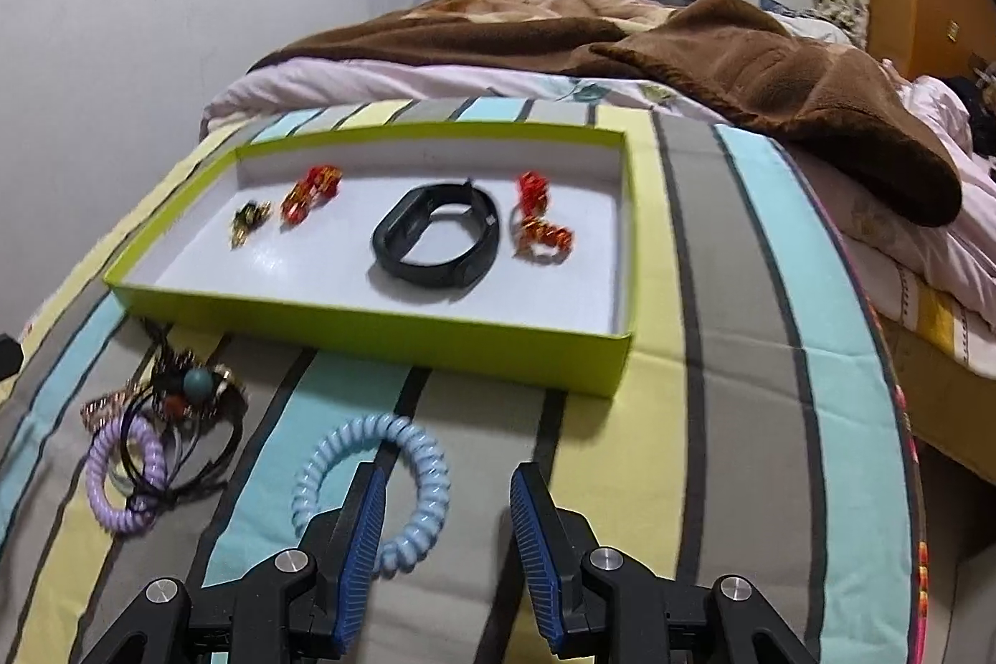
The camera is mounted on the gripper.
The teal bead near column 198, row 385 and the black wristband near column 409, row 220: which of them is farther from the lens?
The black wristband is the farther one.
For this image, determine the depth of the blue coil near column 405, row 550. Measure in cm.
About 12.1 cm.
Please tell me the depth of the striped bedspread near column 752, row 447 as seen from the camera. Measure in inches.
It's roughly 4.9 in from the lens.
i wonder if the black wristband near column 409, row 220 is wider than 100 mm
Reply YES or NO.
NO
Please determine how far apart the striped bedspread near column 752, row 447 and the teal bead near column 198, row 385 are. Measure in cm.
20.8 cm
